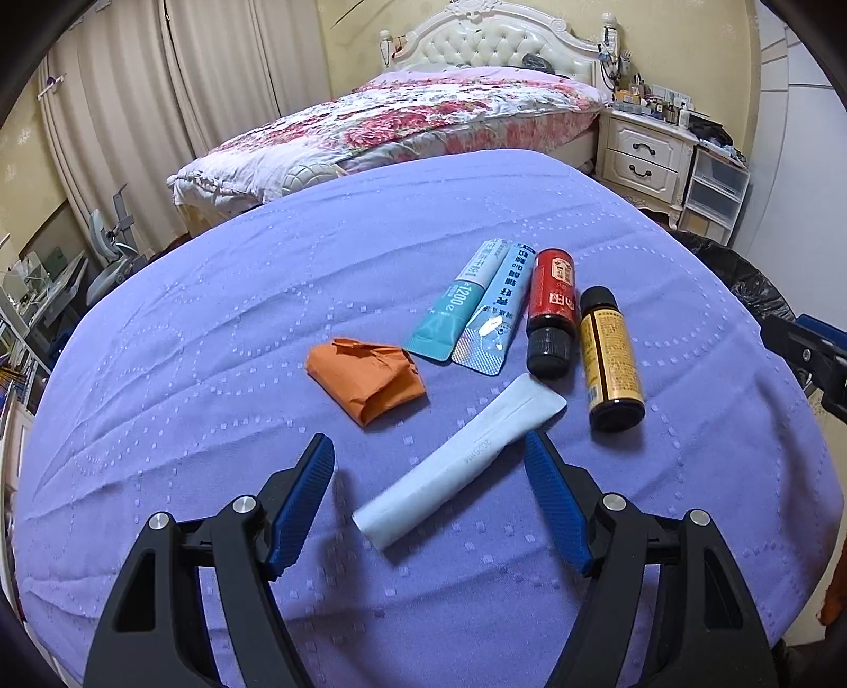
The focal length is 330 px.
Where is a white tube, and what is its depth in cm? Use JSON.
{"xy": [455, 465], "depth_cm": 10.9}
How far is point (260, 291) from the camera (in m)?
0.209
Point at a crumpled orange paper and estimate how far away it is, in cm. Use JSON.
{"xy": [365, 380], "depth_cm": 13.1}
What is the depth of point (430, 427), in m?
0.130
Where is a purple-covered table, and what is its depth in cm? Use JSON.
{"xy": [211, 316], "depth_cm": 20.1}
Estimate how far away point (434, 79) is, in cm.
145.9
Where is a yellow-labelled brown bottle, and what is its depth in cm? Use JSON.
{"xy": [611, 360], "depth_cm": 11.5}
